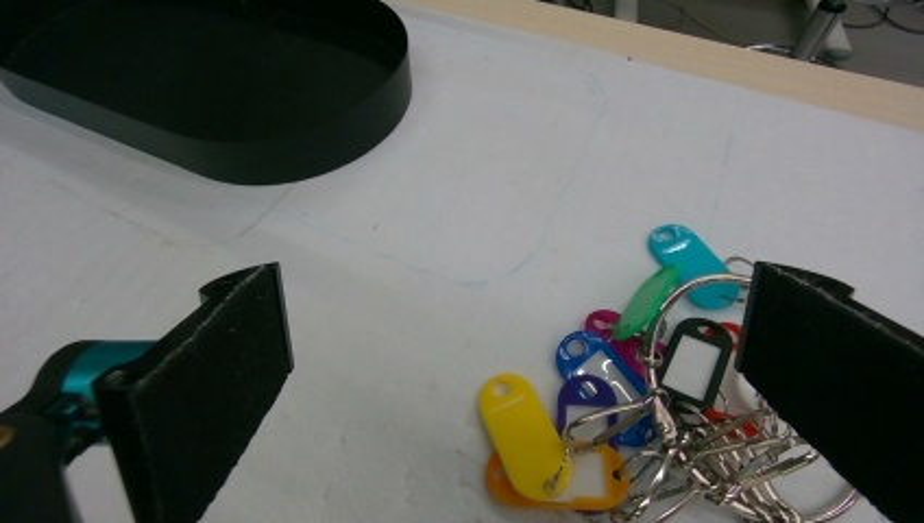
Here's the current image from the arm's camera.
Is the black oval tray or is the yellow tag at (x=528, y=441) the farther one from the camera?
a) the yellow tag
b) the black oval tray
b

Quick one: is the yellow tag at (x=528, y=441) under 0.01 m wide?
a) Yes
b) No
b

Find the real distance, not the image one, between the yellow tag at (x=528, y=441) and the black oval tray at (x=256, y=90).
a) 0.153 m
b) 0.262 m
b

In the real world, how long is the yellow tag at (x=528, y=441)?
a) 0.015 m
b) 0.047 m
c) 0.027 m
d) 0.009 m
b

